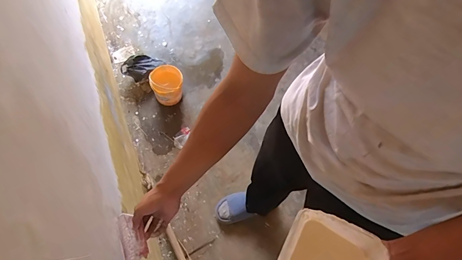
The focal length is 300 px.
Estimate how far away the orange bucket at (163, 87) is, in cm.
149.0
